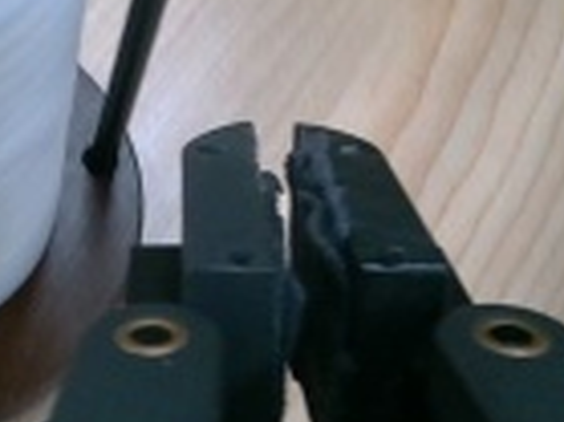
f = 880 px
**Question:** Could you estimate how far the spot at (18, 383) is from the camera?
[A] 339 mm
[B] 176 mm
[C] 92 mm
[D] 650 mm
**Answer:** [B]

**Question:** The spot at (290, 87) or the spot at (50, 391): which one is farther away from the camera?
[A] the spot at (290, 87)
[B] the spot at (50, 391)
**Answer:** [A]

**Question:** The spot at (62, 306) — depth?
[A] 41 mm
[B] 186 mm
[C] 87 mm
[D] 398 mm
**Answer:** [B]

